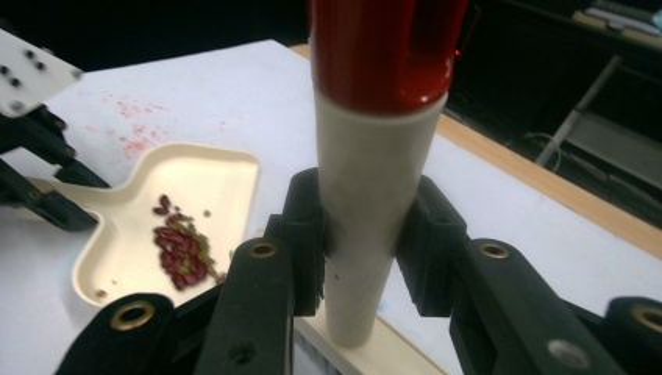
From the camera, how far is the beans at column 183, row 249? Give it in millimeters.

Approximately 268 mm.

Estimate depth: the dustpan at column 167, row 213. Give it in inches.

Approximately 11.5 in.

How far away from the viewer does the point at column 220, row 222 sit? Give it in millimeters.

Approximately 296 mm.

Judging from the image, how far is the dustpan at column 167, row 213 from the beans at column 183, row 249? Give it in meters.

Approximately 0.044 m.

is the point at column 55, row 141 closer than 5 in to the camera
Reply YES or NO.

NO.

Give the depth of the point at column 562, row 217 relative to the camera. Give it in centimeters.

Approximately 37.4 cm.

